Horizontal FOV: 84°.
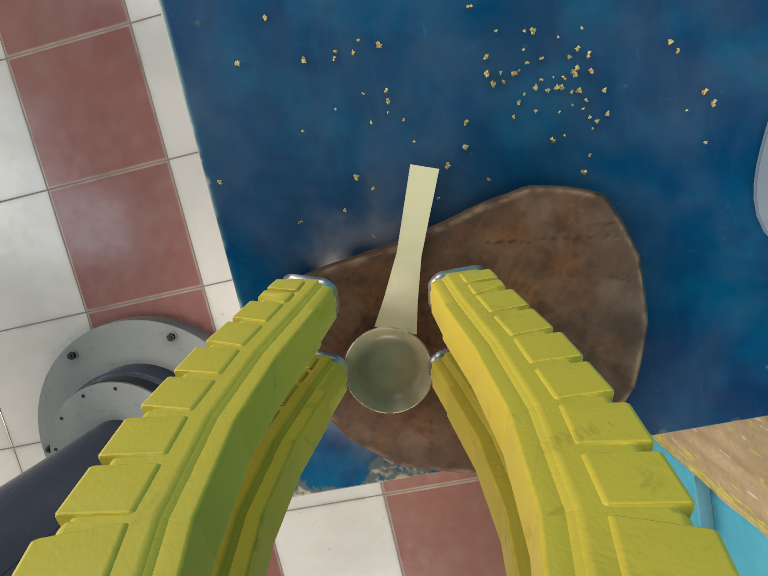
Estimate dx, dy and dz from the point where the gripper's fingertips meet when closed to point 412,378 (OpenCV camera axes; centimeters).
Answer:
(1.0, 1.7, 1.3)

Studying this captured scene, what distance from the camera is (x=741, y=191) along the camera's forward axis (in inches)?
7.73

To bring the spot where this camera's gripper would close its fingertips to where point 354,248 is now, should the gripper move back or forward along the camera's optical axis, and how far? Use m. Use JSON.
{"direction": "forward", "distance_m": 0.065}

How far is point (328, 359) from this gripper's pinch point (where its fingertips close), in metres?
0.02

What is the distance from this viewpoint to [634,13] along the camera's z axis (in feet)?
0.62

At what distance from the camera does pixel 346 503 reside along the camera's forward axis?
105.1cm

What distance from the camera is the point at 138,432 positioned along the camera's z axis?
0.08 m

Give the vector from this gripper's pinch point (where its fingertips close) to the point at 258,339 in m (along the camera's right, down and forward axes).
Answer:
(-0.033, -0.003, -0.037)

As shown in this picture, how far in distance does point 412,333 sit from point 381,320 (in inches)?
0.46

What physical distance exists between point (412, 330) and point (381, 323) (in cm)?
1.1

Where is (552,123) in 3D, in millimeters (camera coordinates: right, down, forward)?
(78, -76, 197)

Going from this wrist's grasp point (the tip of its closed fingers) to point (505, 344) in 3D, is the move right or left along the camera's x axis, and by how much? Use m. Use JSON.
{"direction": "right", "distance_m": 0.028}

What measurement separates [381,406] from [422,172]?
0.08 m

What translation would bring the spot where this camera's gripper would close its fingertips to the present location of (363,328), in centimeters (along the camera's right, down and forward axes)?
(-0.9, 0.1, 3.5)

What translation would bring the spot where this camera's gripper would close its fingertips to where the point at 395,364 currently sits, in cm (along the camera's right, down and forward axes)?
(0.4, 1.2, 1.3)

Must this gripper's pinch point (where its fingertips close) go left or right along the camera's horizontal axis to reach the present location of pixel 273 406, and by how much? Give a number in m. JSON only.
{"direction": "left", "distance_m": 0.027}

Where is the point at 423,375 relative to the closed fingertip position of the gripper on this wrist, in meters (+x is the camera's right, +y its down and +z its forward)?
(0.014, 0.016, 0.009)

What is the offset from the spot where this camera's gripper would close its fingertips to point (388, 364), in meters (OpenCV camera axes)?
(0.001, 0.012, 0.013)

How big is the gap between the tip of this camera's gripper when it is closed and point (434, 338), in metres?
0.04

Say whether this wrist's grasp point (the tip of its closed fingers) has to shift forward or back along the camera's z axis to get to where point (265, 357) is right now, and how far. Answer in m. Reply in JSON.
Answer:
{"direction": "back", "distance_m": 0.043}
